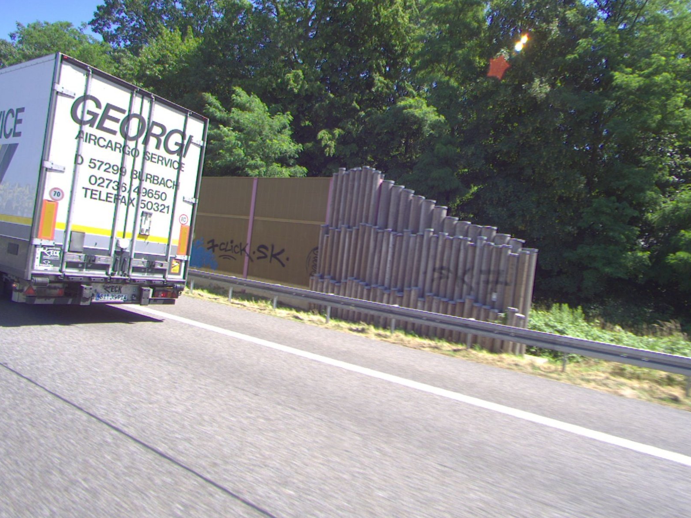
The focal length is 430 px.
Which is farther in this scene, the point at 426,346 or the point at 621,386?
the point at 426,346

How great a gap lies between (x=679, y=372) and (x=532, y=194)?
16.4 metres

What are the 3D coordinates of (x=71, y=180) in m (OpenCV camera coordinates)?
(-3.61, -0.99, 5.91)

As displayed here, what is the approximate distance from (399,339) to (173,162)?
576cm

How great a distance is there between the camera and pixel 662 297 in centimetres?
2291

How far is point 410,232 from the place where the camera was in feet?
43.8

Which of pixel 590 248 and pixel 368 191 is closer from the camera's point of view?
pixel 368 191

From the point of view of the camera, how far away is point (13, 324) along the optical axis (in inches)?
263

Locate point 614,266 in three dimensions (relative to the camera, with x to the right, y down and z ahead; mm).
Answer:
(13338, 367, 20303)

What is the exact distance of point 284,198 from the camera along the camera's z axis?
55.5ft

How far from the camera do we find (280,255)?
55.4ft

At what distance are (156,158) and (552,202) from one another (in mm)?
20423

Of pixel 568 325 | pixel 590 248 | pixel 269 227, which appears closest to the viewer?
pixel 568 325

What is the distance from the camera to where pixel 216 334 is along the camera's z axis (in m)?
7.76

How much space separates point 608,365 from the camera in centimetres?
909

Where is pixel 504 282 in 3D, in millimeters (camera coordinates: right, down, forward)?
(4404, 641, 11509)

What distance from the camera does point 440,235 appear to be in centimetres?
1275

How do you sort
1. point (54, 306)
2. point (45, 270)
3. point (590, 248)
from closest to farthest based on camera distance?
point (45, 270), point (54, 306), point (590, 248)

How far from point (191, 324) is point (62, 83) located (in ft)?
14.2

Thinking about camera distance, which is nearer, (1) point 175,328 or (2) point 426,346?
(1) point 175,328

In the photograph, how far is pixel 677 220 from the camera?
19909 millimetres

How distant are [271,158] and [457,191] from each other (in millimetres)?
10267

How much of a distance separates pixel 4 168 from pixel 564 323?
52.7 ft
